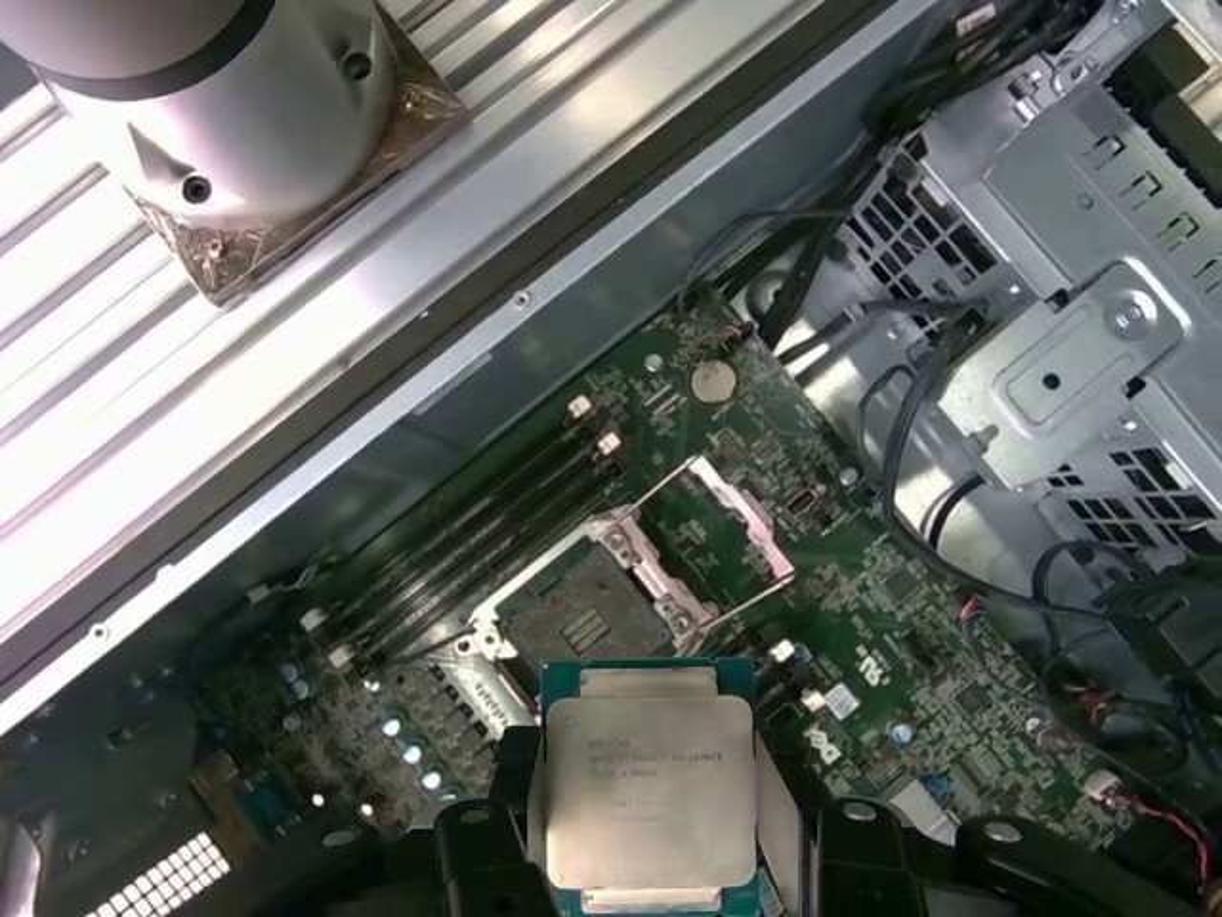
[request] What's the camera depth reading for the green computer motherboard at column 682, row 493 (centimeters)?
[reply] About 34.0 centimetres
